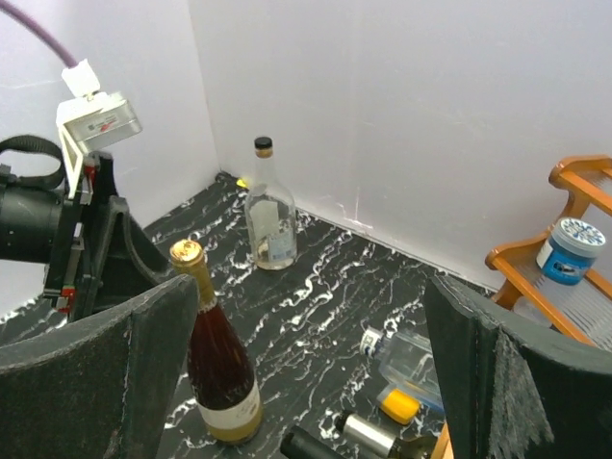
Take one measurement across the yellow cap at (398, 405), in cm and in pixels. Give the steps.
Actual size ≈ 5.3 cm
Endpoints: (380, 394), (414, 416)
Size in pixels = √((414 - 380)² + (416 - 394)²) = 40 px
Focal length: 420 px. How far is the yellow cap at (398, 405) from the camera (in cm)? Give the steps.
Depth = focal length × actual size / size in pixels = 420 × 5.3 / 40 = 55.6 cm
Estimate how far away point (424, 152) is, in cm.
73.2
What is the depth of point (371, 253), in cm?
84.2
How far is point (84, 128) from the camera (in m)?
0.271
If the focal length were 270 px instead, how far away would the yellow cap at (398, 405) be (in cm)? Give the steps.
Depth = focal length × actual size / size in pixels = 270 × 5.3 / 40 = 35.8 cm
